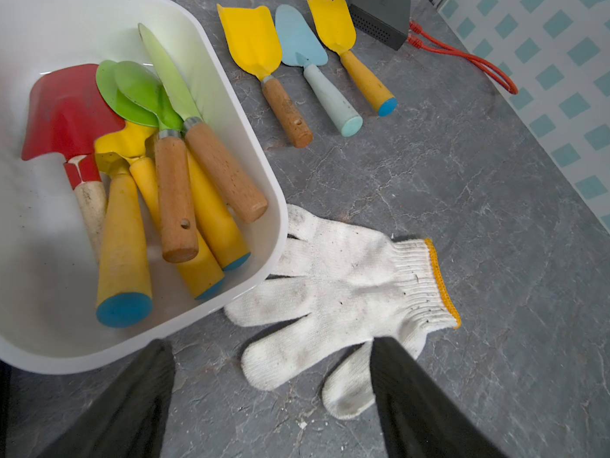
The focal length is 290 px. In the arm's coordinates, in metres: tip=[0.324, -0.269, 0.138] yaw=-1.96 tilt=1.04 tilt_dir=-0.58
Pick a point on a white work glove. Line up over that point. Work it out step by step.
White work glove: pixel (361, 287)
Where the gripper would land: (212, 368)
Error right in the image ~ 0.121 m
Error up in the image ~ 0.056 m
Image right, in the arm's axes = (cos(yaw), sin(yaw)) = (cos(-1.96), sin(-1.96)) = (-0.379, -0.925)
Image up, in the arm's axes = (-sin(yaw), cos(yaw)) = (0.925, -0.379)
Move = error right * image right + error up * image up = 0.121 * (-0.379, -0.925) + 0.056 * (0.925, -0.379) = (0.006, -0.133) m
Target = tip + move = (0.324, -0.269) + (0.006, -0.133) = (0.330, -0.402) m
Distance to move = sqrt(0.006**2 + (-0.133)**2) = 0.133 m
Lined up before moving (within 0.02 m)? 0.133 >= 0.02, so no
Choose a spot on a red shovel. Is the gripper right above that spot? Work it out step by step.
Red shovel: pixel (70, 114)
Where the gripper would land: (212, 368)
Error right in the image ~ -0.121 m
Error up in the image ~ 0.147 m
Image right, in the arm's axes = (cos(yaw), sin(yaw)) = (cos(-1.96), sin(-1.96)) = (-0.379, -0.925)
Image up, in the arm's axes = (-sin(yaw), cos(yaw)) = (0.925, -0.379)
Move = error right * image right + error up * image up = -0.121 * (-0.379, -0.925) + 0.147 * (0.925, -0.379) = (0.182, 0.056) m
Target = tip + move = (0.324, -0.269) + (0.182, 0.056) = (0.506, -0.213) m
Distance to move = sqrt(0.182**2 + 0.056**2) = 0.190 m
Lined up (within 0.02 m)? 0.190 >= 0.02, so no
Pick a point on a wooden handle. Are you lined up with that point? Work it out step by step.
Wooden handle: pixel (282, 105)
Where the gripper would land: (212, 368)
Error right in the image ~ 0.046 m
Error up in the image ~ 0.212 m
Image right, in the arm's axes = (cos(yaw), sin(yaw)) = (cos(-1.96), sin(-1.96)) = (-0.379, -0.925)
Image up, in the arm's axes = (-sin(yaw), cos(yaw)) = (0.925, -0.379)
Move = error right * image right + error up * image up = 0.046 * (-0.379, -0.925) + 0.212 * (0.925, -0.379) = (0.179, -0.123) m
Target = tip + move = (0.324, -0.269) + (0.179, -0.123) = (0.503, -0.392) m
Distance to move = sqrt(0.179**2 + (-0.123)**2) = 0.217 m
Lined up (within 0.02 m)? 0.217 >= 0.02, so no
